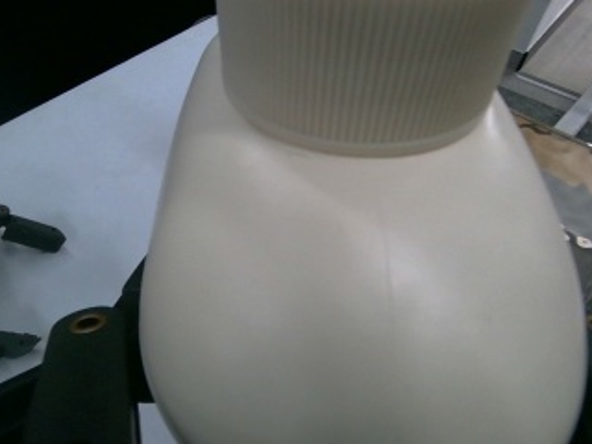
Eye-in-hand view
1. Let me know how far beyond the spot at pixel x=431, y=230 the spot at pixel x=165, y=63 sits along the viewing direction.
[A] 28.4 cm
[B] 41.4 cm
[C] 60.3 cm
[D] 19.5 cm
[B]
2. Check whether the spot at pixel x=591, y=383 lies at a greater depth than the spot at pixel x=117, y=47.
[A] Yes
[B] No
[B]
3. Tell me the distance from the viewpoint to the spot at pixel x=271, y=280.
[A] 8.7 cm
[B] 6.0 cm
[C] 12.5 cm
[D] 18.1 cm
[B]
